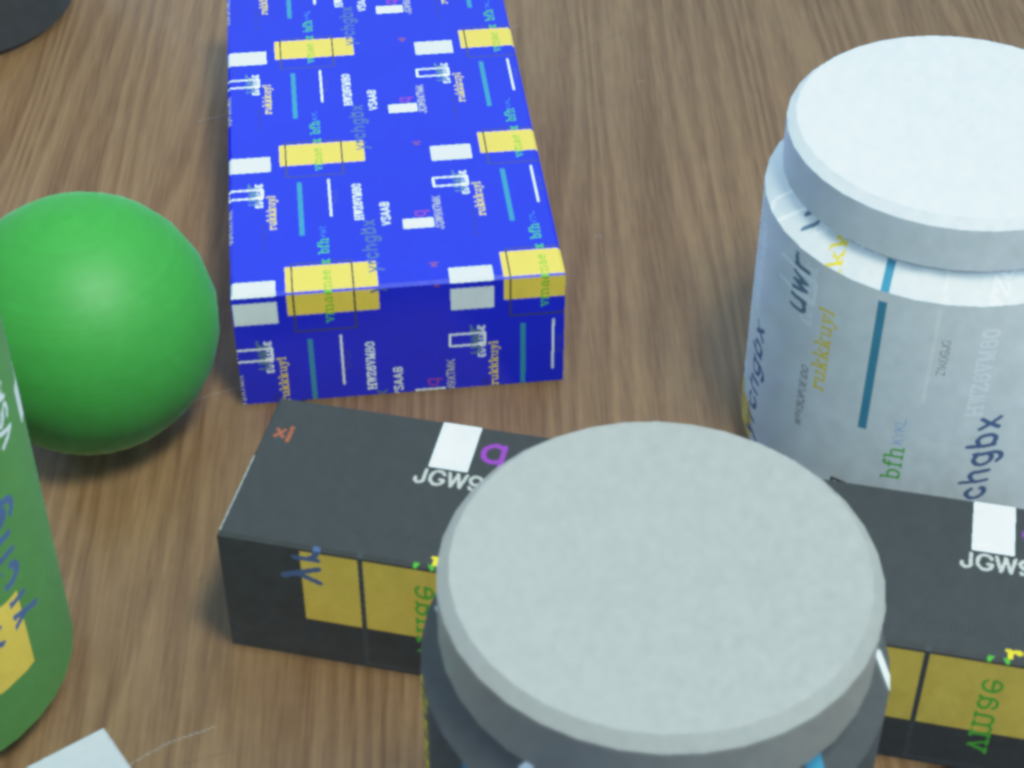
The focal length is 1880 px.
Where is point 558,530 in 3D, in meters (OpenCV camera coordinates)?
(0.007, 0.023, 0.298)

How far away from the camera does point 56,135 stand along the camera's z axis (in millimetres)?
601

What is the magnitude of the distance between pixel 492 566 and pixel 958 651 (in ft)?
0.460

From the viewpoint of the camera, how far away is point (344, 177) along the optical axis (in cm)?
51.9

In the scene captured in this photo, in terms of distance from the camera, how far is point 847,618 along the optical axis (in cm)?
28.4

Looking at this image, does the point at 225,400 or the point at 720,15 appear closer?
the point at 225,400

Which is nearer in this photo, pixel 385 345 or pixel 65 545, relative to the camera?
pixel 65 545

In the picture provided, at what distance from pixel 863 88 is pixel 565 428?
12.0cm

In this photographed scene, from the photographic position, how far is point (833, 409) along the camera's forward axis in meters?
0.447

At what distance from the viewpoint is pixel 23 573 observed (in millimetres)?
396

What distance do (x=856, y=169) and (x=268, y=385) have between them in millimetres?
170

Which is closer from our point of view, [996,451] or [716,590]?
[716,590]

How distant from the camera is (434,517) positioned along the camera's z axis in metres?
0.420

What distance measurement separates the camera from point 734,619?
11.19 inches

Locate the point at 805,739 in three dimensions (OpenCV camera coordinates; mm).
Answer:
(43, 52, 276)

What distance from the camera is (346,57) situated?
56.6 cm

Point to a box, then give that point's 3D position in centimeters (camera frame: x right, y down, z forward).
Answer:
(385, 202), at (-3.4, -4.9, 51.0)

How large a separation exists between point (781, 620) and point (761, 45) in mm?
391
